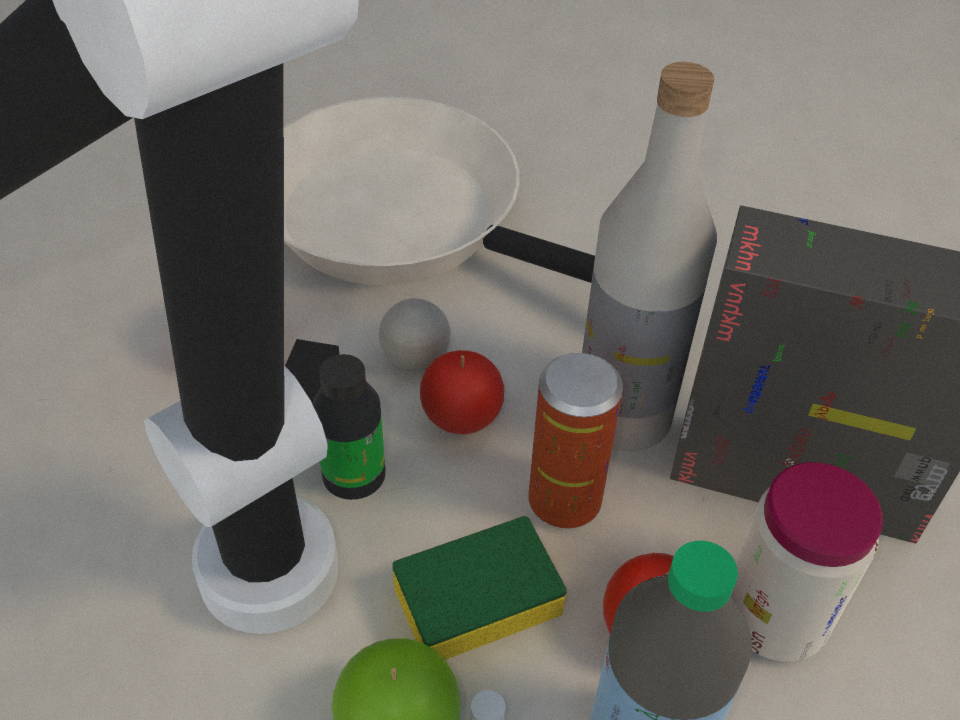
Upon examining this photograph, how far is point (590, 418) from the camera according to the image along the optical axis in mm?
654

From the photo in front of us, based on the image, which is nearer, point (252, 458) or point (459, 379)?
point (252, 458)

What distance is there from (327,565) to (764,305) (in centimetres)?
32.2

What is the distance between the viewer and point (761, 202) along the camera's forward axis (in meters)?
0.998

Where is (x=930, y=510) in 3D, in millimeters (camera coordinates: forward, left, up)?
(717, -305, -102)

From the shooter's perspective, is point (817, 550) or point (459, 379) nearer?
point (817, 550)

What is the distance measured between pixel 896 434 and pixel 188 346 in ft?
1.463

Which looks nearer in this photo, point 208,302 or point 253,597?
point 208,302

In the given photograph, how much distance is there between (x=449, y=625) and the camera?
0.662 meters

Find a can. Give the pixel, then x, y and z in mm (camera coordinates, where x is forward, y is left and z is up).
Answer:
(573, 438), at (669, -59, -50)

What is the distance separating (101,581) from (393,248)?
0.379 m

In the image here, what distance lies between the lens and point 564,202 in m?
0.992

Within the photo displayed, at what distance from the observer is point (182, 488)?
603 millimetres

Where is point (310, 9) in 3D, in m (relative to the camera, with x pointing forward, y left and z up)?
(0.337, 0.054, 0.112)

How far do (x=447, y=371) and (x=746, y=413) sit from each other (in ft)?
0.701

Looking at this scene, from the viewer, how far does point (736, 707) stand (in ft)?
2.180

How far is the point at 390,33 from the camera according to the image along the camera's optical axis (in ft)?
3.879

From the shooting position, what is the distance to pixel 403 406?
0.822 metres

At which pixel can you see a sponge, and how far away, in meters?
(479, 588), 0.680 meters
